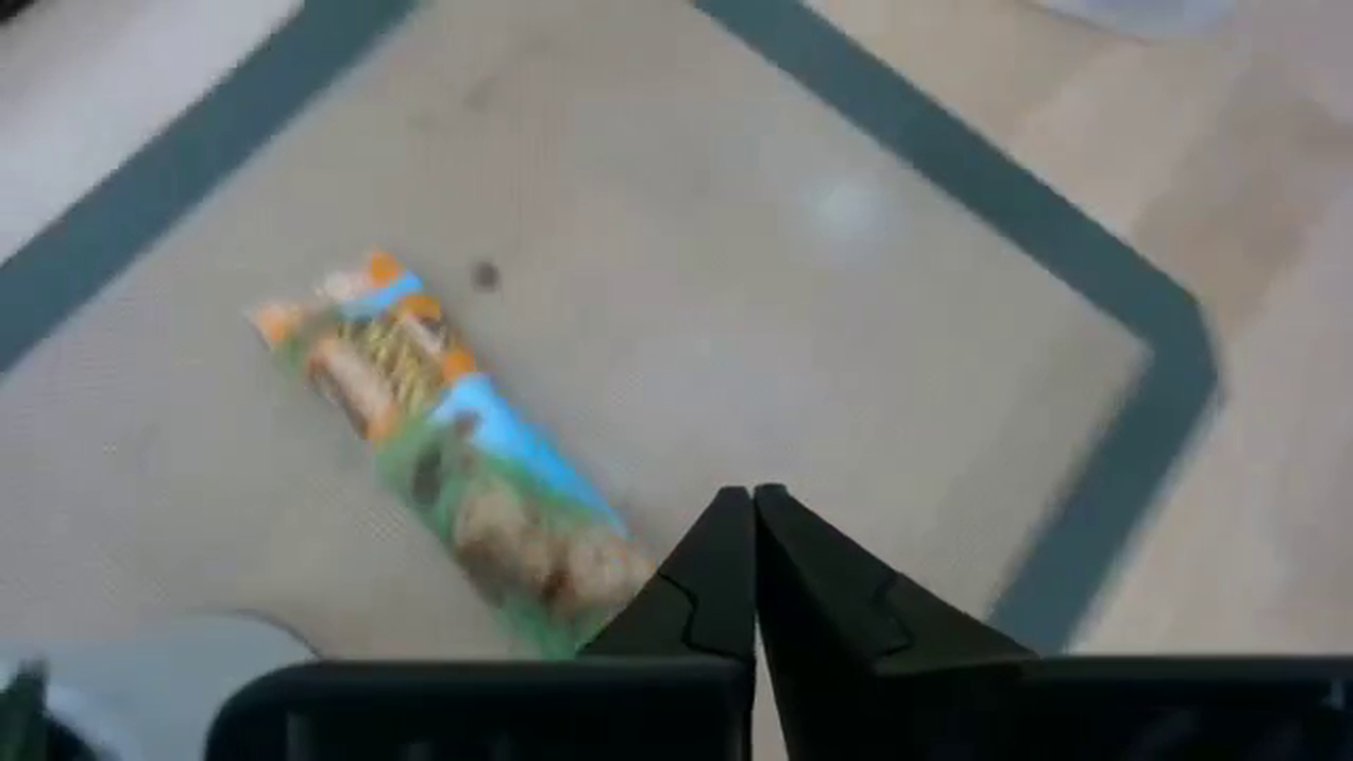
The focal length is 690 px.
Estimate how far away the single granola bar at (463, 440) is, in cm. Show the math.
True span ≈ 3.6 cm
Edges: (400, 495), (506, 404)
Span in the image = √((506 - 400)² + (495 - 404)²) = 140 px
Depth = focal length · true span / span in the image = 690 · 3.6 / 140 = 17.7 cm
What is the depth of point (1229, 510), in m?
0.204
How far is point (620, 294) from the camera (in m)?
0.201
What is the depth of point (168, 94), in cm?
20.1
